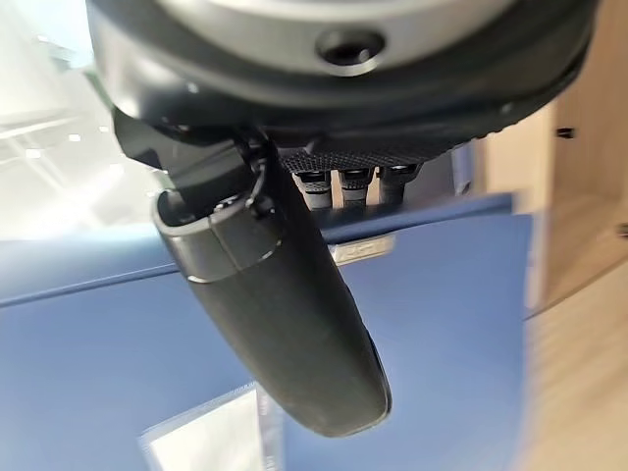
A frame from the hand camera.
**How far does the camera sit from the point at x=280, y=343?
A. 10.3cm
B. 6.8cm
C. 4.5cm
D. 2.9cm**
B

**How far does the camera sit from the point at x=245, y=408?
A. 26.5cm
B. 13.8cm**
B

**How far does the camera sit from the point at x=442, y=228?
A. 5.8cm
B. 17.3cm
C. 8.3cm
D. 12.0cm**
D

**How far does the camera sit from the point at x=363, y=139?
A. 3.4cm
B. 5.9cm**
B

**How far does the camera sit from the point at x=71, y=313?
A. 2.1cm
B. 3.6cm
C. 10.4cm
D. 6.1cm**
C

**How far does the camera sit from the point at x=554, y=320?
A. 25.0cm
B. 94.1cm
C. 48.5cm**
C

